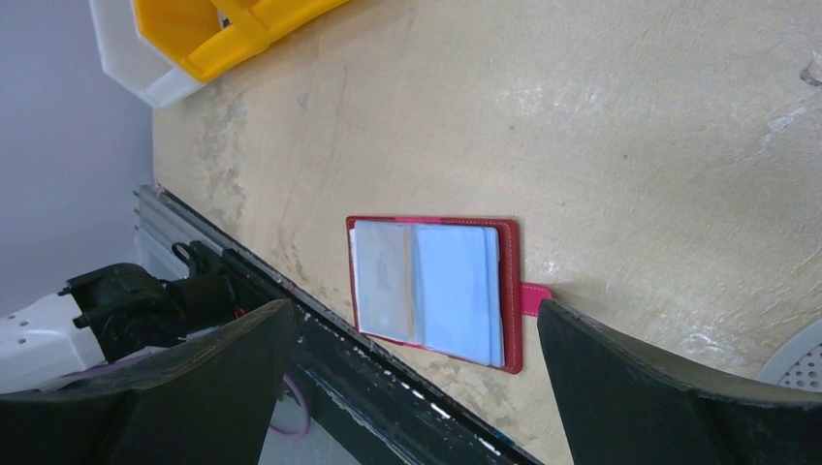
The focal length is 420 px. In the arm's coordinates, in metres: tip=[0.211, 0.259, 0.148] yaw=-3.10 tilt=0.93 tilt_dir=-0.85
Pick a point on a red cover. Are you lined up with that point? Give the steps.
Red cover: pixel (515, 291)
Going straight down, the gripper lands at: (561, 258)
Offset right in the image ≈ -0.028 m
Offset up in the image ≈ -0.024 m
Image right, in the arm's axes = (cos(yaw), sin(yaw)) = (cos(-3.10), sin(-3.10)) = (-0.999, -0.042)
Image up, in the arm's axes = (-sin(yaw), cos(yaw)) = (0.042, -0.999)
Move = offset right × image right + offset up × image up = -0.028 × (-0.999, -0.042) + (-0.024) × (0.042, -0.999) = (0.027, 0.025) m
Goal = tip + move = (0.211, 0.259) + (0.027, 0.025) = (0.238, 0.284) m
Length of the move = √(0.027² + 0.025²) = 0.037 m
Lined up (within 0.02 m)? 0.037 ≥ 0.02, so no
